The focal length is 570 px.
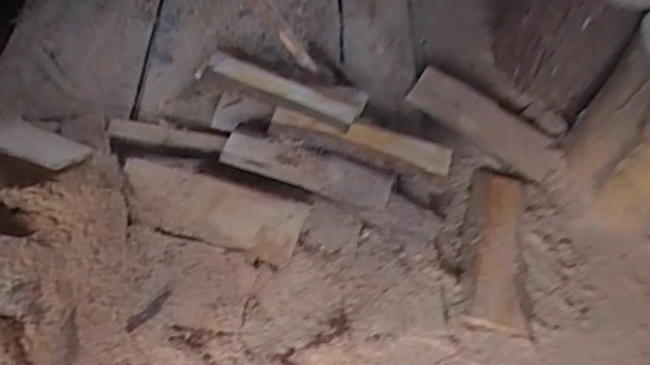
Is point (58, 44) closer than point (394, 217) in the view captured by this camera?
No

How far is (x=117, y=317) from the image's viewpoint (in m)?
1.27

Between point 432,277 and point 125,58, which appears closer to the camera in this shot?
point 432,277

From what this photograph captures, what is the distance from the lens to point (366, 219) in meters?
1.49

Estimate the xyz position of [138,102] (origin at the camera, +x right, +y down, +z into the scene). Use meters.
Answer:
(-0.559, -0.239, 1.706)

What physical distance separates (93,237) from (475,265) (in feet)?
3.15

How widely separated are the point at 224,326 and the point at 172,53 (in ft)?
3.12

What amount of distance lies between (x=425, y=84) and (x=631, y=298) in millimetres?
823

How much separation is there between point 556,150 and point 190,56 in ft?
3.83

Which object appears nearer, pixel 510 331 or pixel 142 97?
pixel 510 331

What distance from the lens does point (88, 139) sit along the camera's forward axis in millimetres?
1558

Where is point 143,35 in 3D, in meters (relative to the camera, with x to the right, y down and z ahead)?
(-0.606, -0.492, 1.903)

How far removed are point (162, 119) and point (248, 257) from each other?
0.54 meters

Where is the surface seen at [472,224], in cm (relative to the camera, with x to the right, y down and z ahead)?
(40.8, 11.6, 157.9)

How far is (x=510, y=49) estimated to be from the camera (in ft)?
6.32

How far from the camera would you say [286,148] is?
1.61m

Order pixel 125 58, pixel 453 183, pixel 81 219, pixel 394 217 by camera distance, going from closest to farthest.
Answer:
pixel 81 219, pixel 394 217, pixel 453 183, pixel 125 58

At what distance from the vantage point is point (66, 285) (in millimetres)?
1281

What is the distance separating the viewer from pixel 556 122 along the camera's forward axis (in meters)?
1.78

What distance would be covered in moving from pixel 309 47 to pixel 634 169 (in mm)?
1021

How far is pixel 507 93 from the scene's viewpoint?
186.8cm

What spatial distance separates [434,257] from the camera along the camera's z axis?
1476 millimetres

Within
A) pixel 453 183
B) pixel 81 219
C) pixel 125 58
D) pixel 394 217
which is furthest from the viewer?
pixel 125 58
